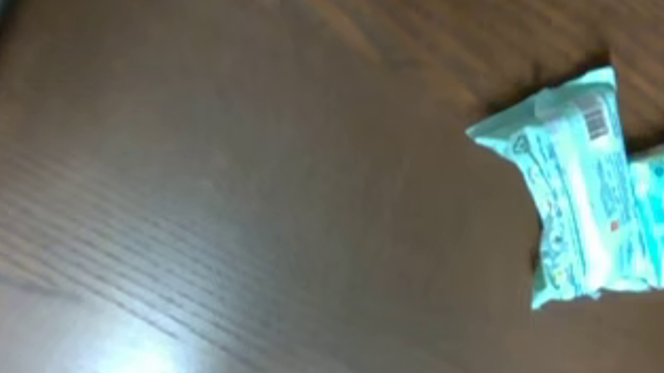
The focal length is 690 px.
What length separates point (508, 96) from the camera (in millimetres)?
372

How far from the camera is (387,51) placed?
367 millimetres

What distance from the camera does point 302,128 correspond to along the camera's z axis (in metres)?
0.37

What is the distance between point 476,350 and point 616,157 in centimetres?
13.3

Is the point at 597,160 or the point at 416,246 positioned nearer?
the point at 597,160

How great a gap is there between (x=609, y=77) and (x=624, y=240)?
0.286 feet

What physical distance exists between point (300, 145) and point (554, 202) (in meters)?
0.14

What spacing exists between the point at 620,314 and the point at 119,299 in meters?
0.28

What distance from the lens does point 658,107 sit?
376 millimetres

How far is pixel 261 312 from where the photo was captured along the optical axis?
0.38m

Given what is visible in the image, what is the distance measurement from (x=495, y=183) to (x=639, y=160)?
7.8cm

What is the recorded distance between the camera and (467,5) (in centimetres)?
36.7

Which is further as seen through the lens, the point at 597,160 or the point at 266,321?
the point at 266,321

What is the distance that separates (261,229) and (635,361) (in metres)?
0.23

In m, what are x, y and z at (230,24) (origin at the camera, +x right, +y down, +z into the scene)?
(-0.049, -0.080, 0.362)

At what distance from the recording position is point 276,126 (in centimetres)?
36.8

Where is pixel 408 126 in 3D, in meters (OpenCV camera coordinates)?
(0.042, -0.032, 0.371)

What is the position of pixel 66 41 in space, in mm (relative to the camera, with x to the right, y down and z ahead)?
(-126, -69, 360)

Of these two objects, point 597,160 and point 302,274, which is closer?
point 597,160

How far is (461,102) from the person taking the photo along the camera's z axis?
371mm

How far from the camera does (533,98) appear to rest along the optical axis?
1.177 feet
